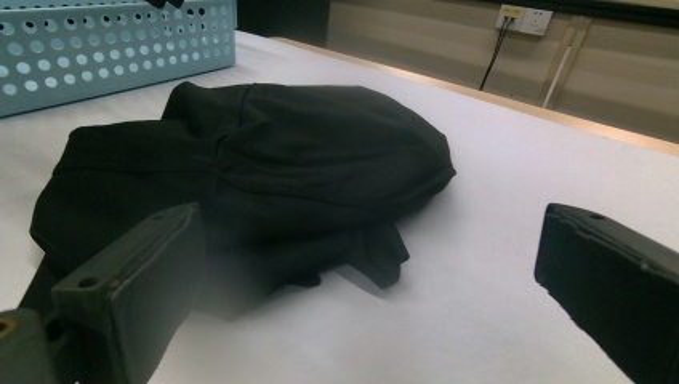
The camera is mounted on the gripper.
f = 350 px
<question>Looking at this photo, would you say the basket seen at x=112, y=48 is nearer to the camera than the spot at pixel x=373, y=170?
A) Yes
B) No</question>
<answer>B</answer>
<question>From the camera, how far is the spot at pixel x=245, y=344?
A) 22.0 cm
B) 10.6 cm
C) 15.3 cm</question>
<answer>C</answer>
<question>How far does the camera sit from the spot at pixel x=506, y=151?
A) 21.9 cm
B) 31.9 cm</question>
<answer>B</answer>
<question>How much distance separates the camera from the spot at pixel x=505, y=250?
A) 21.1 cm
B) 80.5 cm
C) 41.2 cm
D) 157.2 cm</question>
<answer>A</answer>
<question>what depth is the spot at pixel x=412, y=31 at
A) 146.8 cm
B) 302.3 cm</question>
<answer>A</answer>
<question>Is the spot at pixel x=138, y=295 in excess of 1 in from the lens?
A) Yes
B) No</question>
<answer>A</answer>
